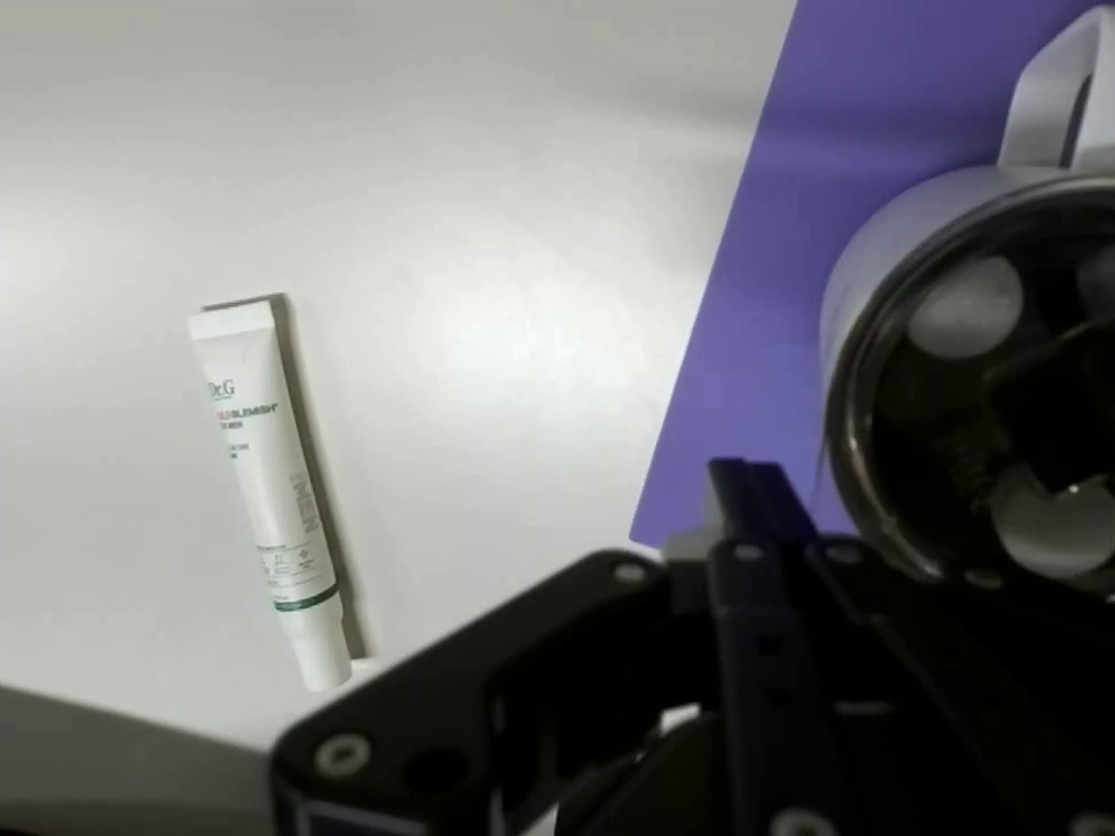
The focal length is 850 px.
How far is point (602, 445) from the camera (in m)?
0.280
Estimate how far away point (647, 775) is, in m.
0.087
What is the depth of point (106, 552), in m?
0.345
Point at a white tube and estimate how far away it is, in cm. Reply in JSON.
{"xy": [232, 332], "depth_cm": 29.1}
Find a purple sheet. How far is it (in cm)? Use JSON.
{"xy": [893, 79], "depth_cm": 22.8}
